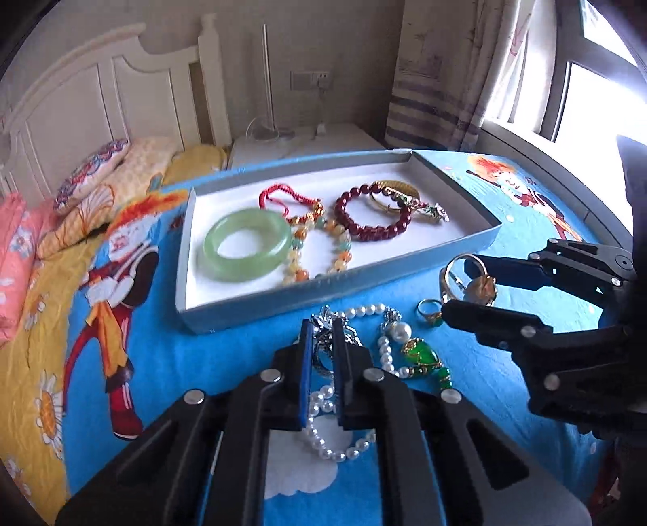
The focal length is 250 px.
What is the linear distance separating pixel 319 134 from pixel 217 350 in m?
0.85

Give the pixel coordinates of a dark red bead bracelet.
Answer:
(374, 219)

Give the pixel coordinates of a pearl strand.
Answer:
[338, 456]

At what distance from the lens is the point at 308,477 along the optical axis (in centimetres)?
10.1

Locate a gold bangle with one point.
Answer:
(398, 192)

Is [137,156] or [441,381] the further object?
[137,156]

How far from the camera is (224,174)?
32.2cm

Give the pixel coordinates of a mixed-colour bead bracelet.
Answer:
(324, 251)

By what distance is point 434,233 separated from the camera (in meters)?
0.23

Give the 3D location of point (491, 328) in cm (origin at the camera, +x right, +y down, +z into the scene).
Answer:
(7.9, 2.9, 9.5)

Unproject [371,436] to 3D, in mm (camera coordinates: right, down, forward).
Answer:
(27, 95, 114)

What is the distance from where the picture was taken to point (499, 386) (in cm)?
12.9

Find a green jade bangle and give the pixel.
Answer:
(247,249)

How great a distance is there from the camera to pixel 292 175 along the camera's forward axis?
10.95 inches

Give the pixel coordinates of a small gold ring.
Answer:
(429, 310)

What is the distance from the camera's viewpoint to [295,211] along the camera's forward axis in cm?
25.1

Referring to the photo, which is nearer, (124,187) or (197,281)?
(197,281)

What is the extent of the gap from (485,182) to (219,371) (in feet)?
1.41

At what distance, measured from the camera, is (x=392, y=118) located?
28.64 inches

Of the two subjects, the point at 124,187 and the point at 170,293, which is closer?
the point at 170,293

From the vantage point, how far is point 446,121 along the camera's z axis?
0.64m

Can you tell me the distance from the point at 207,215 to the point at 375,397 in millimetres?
243

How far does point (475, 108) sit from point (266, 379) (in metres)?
0.73
